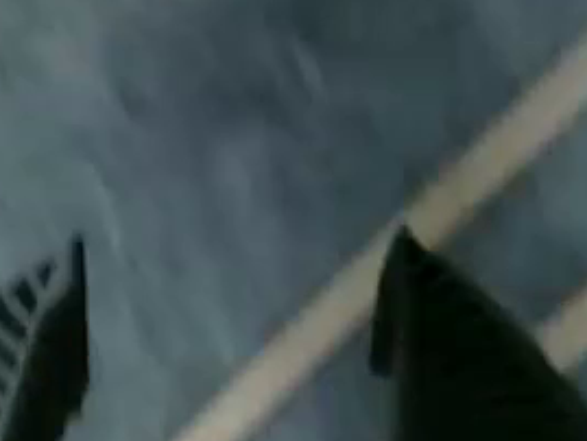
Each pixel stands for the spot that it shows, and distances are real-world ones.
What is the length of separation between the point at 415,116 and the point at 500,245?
0.119ft

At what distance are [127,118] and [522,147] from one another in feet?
0.322

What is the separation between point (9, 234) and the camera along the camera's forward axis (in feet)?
0.831

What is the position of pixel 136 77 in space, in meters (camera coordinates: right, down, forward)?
(-0.041, -0.037, 0.253)

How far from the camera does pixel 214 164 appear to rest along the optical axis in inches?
9.79

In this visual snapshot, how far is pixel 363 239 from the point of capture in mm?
244

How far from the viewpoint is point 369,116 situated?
0.804ft

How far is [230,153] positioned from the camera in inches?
9.78

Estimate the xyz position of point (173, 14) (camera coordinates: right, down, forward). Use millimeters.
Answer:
(-31, -54, 253)

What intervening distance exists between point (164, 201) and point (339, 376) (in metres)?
0.060

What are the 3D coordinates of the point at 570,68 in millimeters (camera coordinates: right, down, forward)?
(66, -37, 241)

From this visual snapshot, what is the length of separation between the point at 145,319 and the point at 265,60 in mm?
72

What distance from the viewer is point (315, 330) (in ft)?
0.797

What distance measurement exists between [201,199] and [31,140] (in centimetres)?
4.9

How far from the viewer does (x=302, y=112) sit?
24.7 centimetres

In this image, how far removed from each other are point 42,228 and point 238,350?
0.060 m

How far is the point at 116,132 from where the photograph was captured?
252mm

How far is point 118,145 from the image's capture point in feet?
0.827
